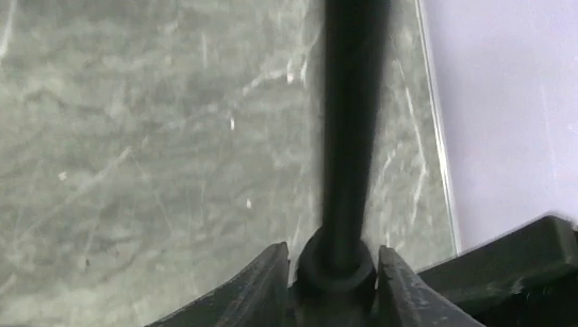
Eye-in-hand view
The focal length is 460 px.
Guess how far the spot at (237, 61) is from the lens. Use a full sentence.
From where the picture was taken, the spot at (237, 61) is about 40.1cm away.

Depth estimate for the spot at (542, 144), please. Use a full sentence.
Seen from the camera, the spot at (542, 144) lies at a depth of 48.5cm.

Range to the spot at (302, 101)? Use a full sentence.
From where the picture was taken, the spot at (302, 101) is about 43.1cm away.

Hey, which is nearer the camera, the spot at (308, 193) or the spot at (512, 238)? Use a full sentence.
Between the spot at (308, 193) and the spot at (512, 238), the one closer to the camera is the spot at (512, 238).

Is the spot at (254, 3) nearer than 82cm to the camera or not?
Yes

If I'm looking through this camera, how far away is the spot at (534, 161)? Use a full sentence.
Looking through the camera, the spot at (534, 161) is about 49.3cm away.

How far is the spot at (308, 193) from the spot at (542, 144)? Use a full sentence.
A string stretched from the spot at (308, 193) to the spot at (542, 144) would measure 27.7cm.

